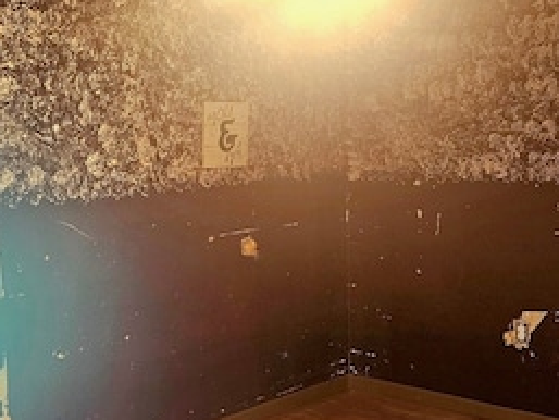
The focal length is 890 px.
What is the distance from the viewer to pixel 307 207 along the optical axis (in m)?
4.61

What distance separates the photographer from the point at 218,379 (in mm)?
4215

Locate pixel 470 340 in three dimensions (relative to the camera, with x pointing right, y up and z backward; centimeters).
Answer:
(94, -65, -449)

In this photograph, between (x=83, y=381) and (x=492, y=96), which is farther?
(x=492, y=96)

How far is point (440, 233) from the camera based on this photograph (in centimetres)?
452

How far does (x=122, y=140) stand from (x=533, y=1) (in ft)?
6.46

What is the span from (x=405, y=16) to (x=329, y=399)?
6.66ft

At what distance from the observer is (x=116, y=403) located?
3.70 meters

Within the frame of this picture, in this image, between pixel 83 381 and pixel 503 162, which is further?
pixel 503 162

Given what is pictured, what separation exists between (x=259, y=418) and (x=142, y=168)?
4.85 ft

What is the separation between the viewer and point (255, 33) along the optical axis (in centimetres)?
426

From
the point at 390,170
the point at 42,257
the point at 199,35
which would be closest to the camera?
the point at 42,257

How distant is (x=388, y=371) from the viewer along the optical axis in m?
4.81

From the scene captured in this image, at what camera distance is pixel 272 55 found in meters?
4.36

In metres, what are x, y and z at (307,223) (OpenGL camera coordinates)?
(0.14, -0.07, -4.62)

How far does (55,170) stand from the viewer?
3.37 meters

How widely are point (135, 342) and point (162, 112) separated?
3.26ft

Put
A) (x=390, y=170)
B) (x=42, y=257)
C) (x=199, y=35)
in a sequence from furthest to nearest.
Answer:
(x=390, y=170), (x=199, y=35), (x=42, y=257)

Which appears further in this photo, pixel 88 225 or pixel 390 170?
pixel 390 170

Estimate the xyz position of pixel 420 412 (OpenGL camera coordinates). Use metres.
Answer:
(0.72, -1.03, -4.58)

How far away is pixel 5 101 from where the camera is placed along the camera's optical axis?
3160 millimetres

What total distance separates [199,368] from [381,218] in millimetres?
1294

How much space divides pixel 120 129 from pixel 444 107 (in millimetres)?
1681
